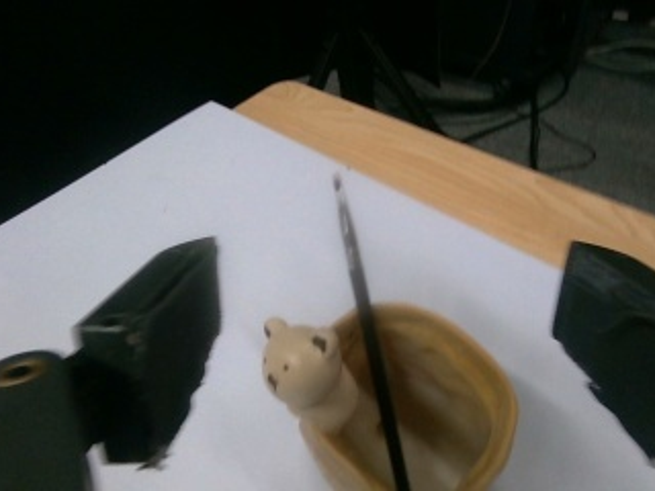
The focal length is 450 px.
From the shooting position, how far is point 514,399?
0.146 metres

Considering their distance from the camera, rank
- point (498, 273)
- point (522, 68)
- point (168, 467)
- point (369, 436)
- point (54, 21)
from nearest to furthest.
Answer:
point (369, 436) → point (168, 467) → point (498, 273) → point (54, 21) → point (522, 68)

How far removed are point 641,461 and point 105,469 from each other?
0.848 feet

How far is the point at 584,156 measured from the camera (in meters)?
1.263

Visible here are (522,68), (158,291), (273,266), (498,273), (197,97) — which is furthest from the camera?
(522,68)

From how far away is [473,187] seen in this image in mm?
357

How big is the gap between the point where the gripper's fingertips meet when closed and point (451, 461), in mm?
135

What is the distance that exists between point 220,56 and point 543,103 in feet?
3.457

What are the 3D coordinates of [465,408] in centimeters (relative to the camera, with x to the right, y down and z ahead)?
(6.3, 7.4, 19.9)

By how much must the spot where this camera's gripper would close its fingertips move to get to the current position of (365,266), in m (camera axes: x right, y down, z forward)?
(0.012, 0.008, 0.180)

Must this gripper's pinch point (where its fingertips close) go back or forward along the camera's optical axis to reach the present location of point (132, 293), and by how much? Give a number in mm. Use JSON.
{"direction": "back", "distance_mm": 38}

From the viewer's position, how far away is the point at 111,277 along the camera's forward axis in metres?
0.323

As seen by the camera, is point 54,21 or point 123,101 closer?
point 54,21

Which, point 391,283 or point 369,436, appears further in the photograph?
point 391,283

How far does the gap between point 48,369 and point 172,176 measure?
13.85 inches

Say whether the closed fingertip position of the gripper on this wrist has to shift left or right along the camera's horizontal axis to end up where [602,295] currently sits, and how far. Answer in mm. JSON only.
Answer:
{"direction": "right", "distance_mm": 35}

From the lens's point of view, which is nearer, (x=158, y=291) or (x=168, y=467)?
(x=158, y=291)

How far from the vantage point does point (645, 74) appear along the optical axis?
1482 millimetres

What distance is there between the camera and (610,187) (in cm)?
116.6

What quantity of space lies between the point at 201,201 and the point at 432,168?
7.68 inches

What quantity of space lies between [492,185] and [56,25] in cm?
81.2

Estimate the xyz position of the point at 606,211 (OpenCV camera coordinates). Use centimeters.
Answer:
(20.6, -2.5, 31.9)

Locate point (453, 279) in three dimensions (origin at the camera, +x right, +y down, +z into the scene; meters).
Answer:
(0.079, 0.021, 0.275)

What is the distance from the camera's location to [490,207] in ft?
1.114

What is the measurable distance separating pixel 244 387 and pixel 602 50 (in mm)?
1931

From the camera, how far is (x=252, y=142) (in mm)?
411

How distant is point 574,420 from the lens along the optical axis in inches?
8.23
